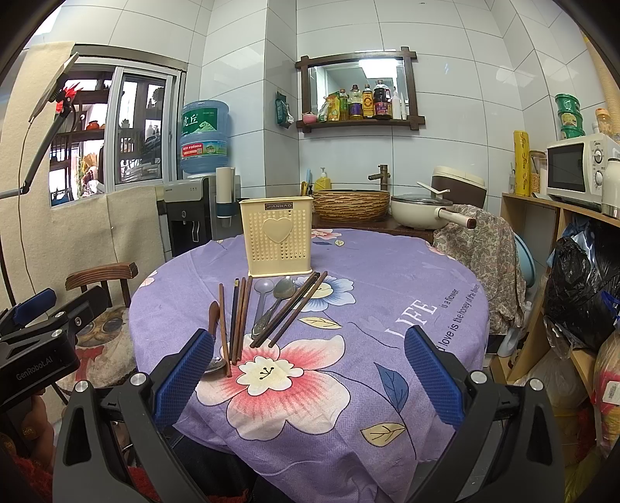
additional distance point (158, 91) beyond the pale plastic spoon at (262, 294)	52.5cm
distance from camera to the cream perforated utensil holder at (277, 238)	46.2cm
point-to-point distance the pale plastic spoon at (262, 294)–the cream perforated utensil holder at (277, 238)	12.1cm
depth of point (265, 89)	99.2cm
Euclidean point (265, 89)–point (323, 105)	38.5cm
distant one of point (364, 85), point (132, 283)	Point (364, 85)
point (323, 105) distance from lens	121.1cm
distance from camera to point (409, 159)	119.9cm
